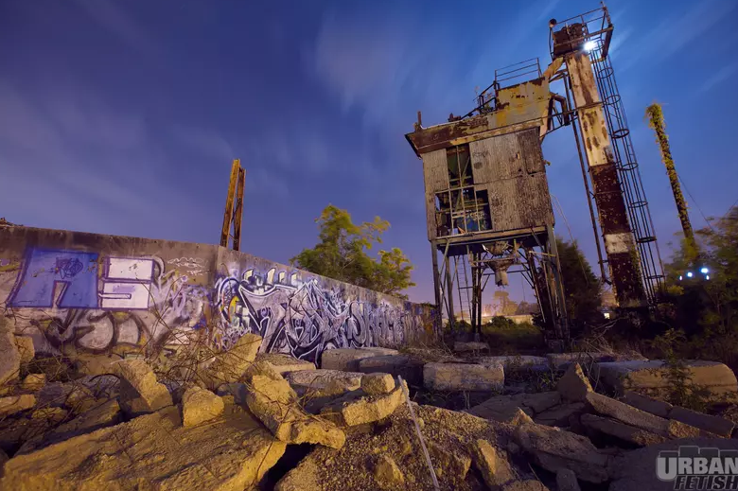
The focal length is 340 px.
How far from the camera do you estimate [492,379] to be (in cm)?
518

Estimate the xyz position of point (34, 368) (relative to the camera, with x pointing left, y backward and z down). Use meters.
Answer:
(4.58, -4.73, 1.69)

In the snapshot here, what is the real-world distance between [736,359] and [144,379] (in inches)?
382

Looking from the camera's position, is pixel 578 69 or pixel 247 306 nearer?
pixel 247 306

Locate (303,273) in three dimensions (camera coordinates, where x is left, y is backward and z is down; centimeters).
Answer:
(180, -943, 78)

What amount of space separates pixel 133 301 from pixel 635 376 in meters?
8.03

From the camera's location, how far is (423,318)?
19285 mm

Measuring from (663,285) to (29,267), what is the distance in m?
19.0

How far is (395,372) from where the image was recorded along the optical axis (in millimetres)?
6216

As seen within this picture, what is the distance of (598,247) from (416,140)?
921 cm

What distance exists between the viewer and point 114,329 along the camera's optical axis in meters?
6.22

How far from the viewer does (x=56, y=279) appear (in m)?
6.08

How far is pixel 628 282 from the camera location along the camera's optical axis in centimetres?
1392

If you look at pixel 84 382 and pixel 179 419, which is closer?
pixel 179 419

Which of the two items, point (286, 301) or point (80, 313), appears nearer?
point (80, 313)

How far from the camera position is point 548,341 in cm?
1290

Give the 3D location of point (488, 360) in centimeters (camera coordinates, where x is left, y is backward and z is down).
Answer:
(-210, -602, 203)

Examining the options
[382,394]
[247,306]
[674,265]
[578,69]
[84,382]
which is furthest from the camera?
[578,69]

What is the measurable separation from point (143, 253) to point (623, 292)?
54.1ft

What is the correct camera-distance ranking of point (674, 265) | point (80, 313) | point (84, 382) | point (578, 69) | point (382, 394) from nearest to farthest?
point (382, 394) → point (84, 382) → point (80, 313) → point (674, 265) → point (578, 69)

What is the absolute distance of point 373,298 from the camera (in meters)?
13.5

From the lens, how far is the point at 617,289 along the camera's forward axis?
1407cm

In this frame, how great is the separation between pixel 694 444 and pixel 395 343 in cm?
1271
